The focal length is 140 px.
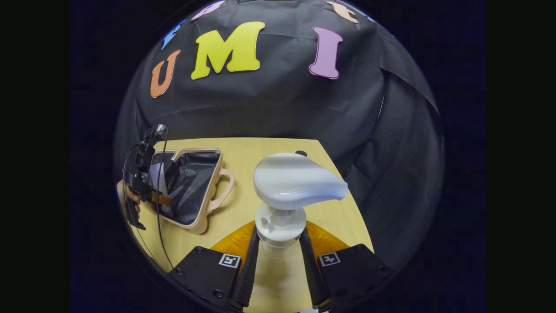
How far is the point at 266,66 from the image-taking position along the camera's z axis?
481mm

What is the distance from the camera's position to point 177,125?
2.023 feet

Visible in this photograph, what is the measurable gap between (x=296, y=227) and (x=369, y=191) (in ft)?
3.09

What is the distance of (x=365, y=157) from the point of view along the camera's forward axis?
2.779 ft

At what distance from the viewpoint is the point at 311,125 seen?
2.378ft

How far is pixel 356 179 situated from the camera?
3.071ft

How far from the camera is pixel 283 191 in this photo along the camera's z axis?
7.5 centimetres

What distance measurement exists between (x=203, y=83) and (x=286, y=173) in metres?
0.71

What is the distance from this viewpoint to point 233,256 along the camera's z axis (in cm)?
7.2

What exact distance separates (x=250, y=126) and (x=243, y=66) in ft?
1.17

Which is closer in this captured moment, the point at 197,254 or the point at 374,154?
the point at 197,254

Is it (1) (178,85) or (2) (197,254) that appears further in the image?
(1) (178,85)

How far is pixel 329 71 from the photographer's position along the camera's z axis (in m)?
0.50

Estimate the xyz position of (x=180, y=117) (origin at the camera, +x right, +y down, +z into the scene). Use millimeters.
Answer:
(-524, -320, 587)

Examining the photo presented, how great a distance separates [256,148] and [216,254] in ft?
1.97

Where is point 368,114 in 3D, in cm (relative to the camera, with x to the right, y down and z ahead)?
(56.0, -38.7, 68.7)

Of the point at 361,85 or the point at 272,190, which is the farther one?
the point at 361,85
